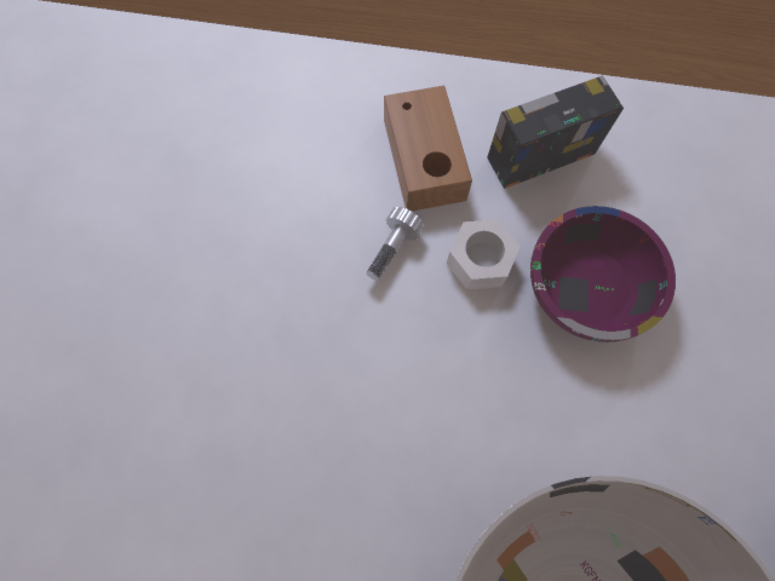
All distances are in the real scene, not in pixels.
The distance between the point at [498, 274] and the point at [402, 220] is 68mm.
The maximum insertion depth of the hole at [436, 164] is 22mm.
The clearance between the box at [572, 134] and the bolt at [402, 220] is 65mm.
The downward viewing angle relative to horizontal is 71°.
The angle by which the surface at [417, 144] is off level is 0°.
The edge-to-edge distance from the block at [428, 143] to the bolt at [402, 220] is 9mm.
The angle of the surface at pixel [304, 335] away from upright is 90°.
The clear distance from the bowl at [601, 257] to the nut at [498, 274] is 8mm.
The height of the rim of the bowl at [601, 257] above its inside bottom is 26mm.
